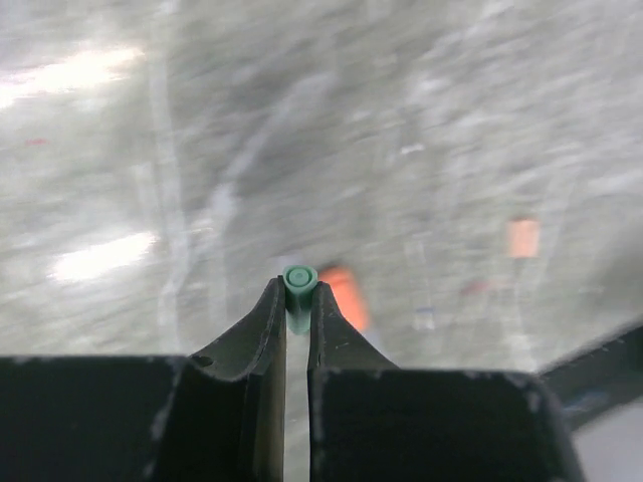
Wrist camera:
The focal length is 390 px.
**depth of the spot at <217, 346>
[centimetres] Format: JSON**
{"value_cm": 8.5}

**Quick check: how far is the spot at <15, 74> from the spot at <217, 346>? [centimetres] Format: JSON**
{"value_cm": 17.4}

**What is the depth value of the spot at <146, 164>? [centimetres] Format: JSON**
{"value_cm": 20.4}

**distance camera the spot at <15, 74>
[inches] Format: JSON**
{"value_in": 6.8}

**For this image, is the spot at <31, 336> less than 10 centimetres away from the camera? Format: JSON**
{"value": false}

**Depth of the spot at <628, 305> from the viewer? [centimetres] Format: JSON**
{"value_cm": 39.3}

